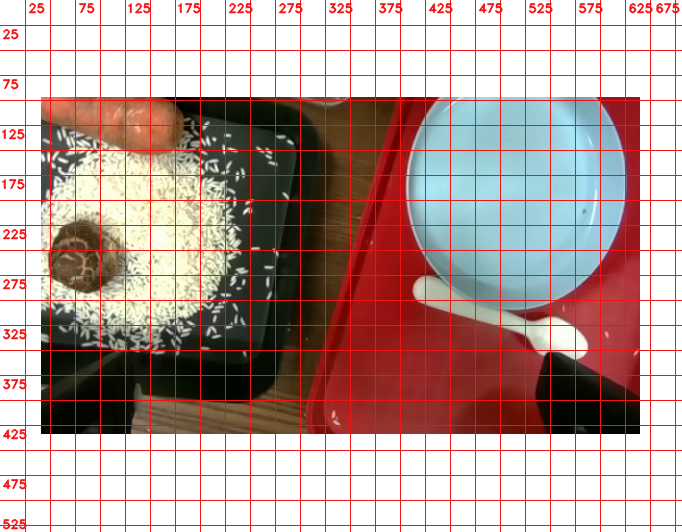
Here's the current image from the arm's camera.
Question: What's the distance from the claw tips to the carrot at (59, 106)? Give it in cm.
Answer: About 23.8 centimetres.

